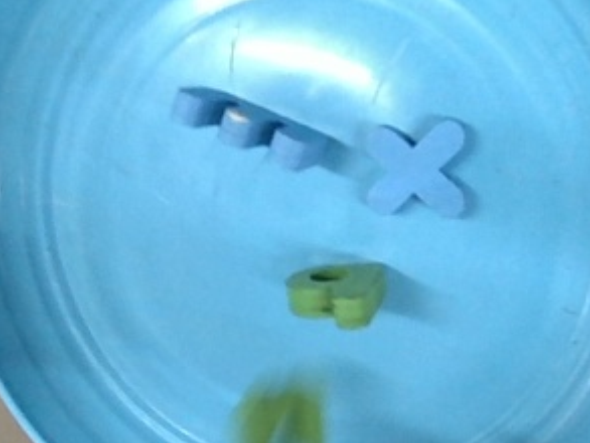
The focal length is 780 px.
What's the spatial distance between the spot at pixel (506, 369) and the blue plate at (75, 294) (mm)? It comes to 126 millimeters.
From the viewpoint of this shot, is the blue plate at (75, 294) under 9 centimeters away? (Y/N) N
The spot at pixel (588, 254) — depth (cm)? 18.9 centimeters.
